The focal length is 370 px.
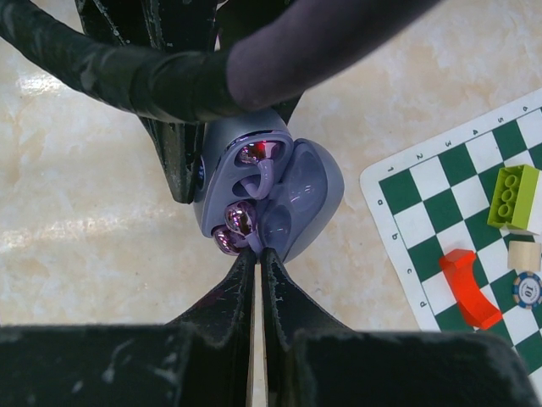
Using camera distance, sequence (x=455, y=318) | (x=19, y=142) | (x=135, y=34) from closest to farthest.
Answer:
(x=135, y=34)
(x=19, y=142)
(x=455, y=318)

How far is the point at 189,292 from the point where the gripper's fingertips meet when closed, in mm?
191

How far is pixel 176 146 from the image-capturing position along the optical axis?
5.07 inches

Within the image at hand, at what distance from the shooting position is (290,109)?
0.139 metres

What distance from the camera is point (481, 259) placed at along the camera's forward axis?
0.386 meters

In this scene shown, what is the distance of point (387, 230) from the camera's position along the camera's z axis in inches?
14.27

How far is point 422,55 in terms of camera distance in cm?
38.3

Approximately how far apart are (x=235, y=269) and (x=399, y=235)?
28.4cm

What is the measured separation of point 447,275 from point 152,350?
1.290 feet

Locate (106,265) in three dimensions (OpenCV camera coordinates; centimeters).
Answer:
(-13.8, 5.2, 30.4)

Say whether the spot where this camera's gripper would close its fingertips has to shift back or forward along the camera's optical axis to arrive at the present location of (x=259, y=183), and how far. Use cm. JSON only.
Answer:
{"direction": "back", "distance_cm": 2.0}

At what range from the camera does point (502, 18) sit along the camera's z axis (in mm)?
409

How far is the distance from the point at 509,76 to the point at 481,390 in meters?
0.478

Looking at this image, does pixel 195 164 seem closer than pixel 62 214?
Yes

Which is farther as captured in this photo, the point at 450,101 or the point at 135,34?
the point at 450,101

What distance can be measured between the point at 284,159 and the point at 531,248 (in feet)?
1.233

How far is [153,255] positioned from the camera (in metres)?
0.313

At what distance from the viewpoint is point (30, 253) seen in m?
0.292

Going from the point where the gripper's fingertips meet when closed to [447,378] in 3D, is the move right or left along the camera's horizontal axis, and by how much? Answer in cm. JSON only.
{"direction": "right", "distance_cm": 2.0}

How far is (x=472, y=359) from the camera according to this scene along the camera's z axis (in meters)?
0.032

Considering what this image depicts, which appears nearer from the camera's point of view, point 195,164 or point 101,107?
point 195,164

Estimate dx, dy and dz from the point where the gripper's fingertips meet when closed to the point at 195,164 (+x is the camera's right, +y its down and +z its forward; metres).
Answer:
(-0.023, -0.036, -0.015)

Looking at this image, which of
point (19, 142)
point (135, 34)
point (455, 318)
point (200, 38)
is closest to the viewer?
point (200, 38)

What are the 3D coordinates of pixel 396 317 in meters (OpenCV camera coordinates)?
(0.124, 0.113, 0.361)

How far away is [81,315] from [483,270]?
15.43 inches

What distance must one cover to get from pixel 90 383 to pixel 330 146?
34.0 cm

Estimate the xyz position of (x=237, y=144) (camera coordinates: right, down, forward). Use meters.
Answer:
(-0.010, -0.018, 0.113)
